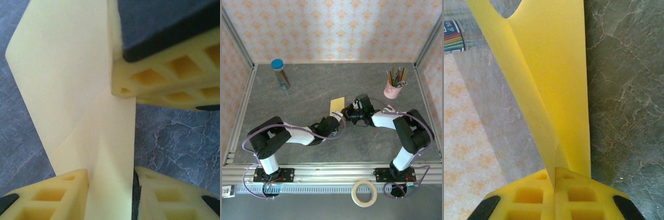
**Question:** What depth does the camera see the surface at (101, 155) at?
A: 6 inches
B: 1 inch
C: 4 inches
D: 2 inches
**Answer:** C

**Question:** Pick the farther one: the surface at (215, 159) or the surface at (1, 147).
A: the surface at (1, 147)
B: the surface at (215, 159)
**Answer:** A

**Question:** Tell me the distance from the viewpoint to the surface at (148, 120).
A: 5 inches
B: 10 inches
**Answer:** A

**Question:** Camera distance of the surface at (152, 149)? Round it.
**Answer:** 5 inches

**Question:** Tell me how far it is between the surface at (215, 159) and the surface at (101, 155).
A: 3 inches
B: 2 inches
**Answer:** A

